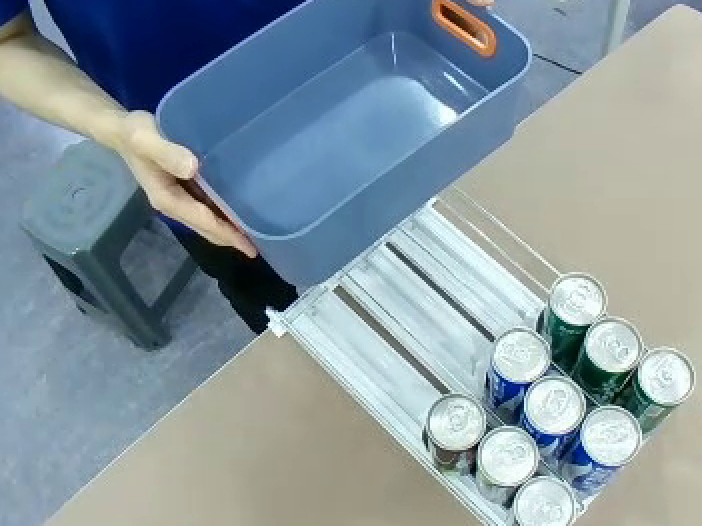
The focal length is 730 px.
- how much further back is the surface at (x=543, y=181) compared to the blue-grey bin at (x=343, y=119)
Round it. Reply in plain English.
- The front-to-back separation from the blue-grey bin at (x=343, y=119) back to the surface at (x=543, y=181) is 17 centimeters.
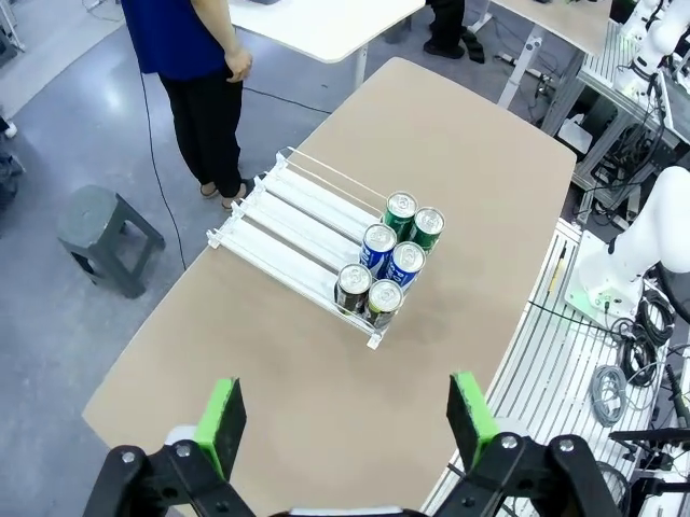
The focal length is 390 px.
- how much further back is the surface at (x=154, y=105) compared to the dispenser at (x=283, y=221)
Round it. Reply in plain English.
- The front-to-back separation from the dispenser at (x=283, y=221) back to the surface at (x=154, y=105) is 132 centimeters.
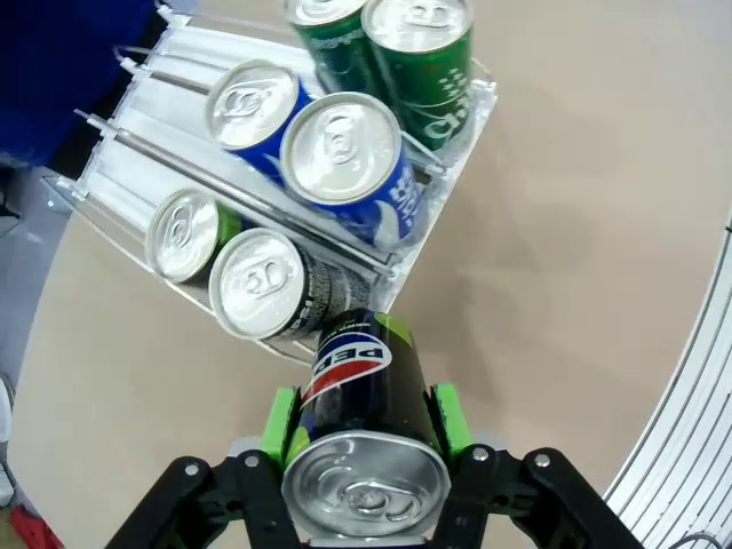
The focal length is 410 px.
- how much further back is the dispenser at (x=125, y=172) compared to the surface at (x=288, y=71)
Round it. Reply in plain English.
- The front-to-back separation from the surface at (x=288, y=71) back to the dispenser at (x=125, y=172) is 19 centimeters.
